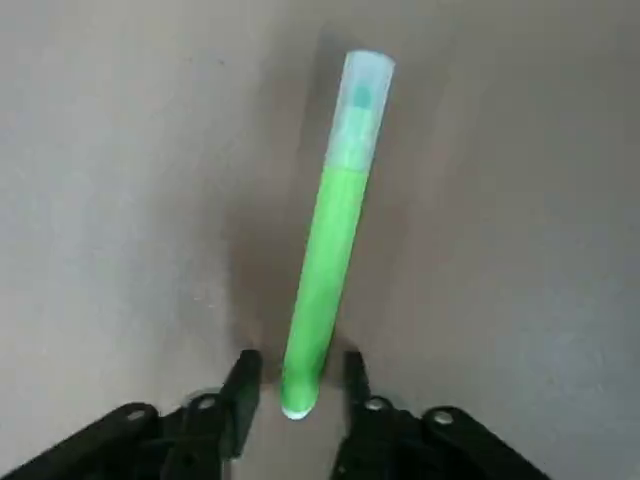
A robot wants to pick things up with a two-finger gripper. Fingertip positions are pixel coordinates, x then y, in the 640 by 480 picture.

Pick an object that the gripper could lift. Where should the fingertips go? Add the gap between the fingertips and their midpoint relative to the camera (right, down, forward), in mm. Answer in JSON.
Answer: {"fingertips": [[275, 241], [379, 263]], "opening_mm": 38, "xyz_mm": [2, 3, 140]}

